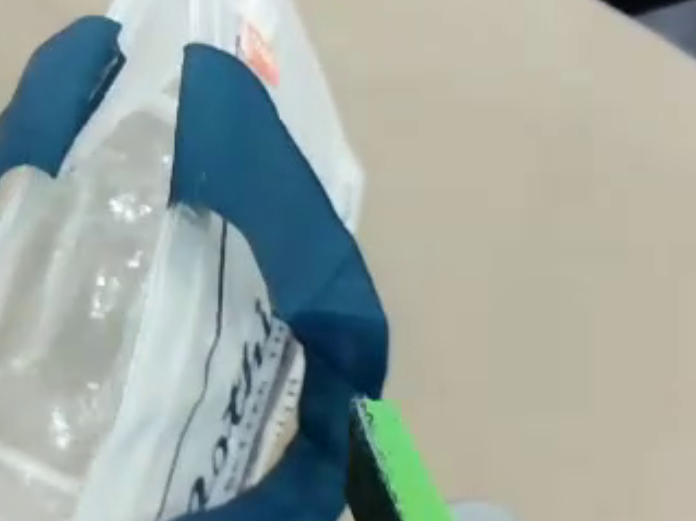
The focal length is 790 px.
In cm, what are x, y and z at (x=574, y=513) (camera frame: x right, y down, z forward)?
(13.8, 15.1, 44.9)

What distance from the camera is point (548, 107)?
18.54 inches

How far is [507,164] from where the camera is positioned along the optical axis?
467mm

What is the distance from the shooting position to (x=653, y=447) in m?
0.453

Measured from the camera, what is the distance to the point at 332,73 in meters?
0.470

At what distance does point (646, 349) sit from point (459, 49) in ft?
0.709

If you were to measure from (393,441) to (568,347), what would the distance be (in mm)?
347

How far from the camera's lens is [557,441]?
1.484 feet

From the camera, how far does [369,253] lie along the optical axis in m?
0.460

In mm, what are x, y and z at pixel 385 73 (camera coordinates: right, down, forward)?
(23, -113, 471)

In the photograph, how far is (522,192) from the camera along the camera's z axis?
18.33 inches

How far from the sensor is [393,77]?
0.471 meters

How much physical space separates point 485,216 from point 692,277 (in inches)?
5.44

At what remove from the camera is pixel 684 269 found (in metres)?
0.464

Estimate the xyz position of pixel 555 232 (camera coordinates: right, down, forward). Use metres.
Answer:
(0.124, -0.017, 0.464)

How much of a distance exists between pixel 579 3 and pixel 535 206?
138mm
